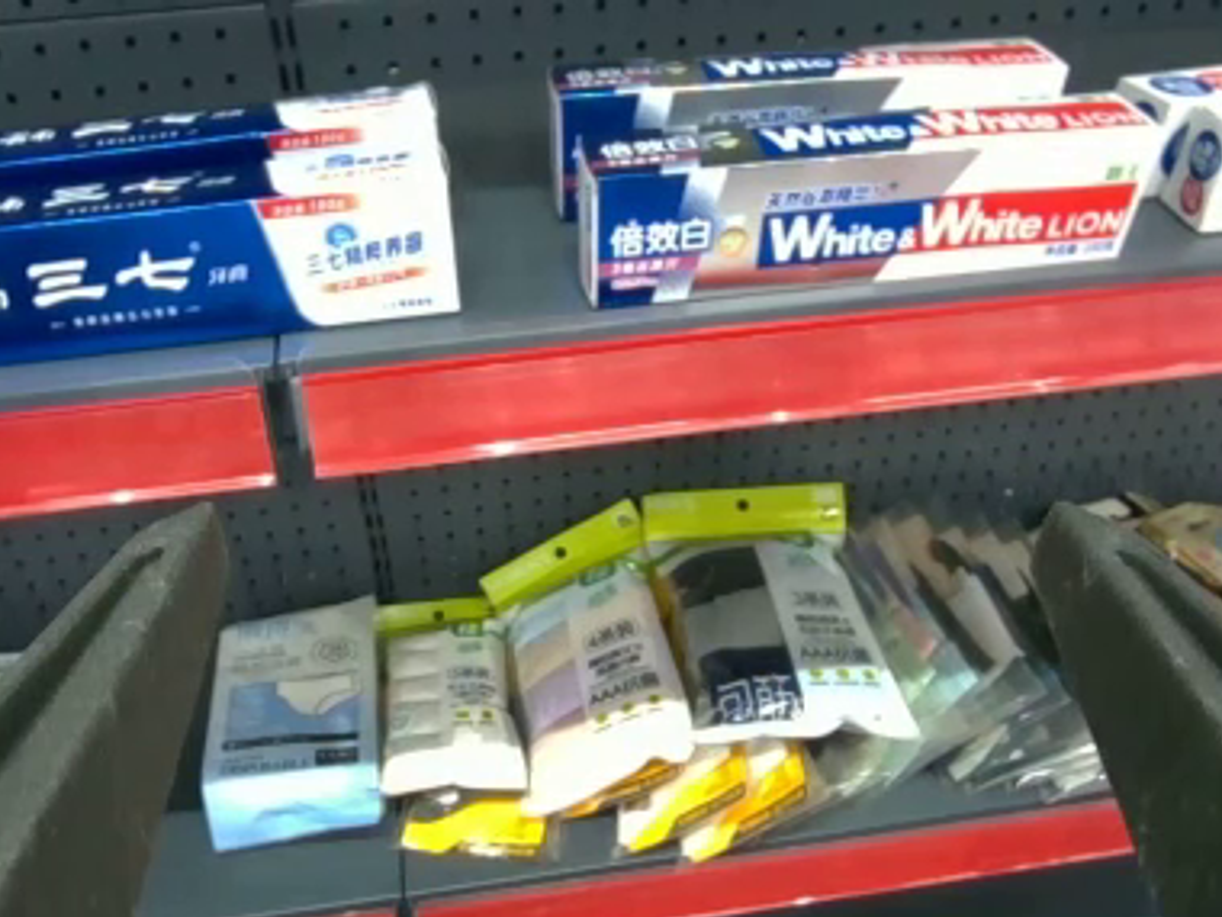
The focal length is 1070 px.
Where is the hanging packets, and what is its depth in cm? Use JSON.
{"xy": [612, 674], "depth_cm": 76.0}
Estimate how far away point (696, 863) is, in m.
0.73
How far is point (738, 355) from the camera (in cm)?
42.1
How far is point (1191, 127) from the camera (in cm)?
46.0
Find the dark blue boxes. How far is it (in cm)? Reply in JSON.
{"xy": [146, 239], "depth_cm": 38.5}
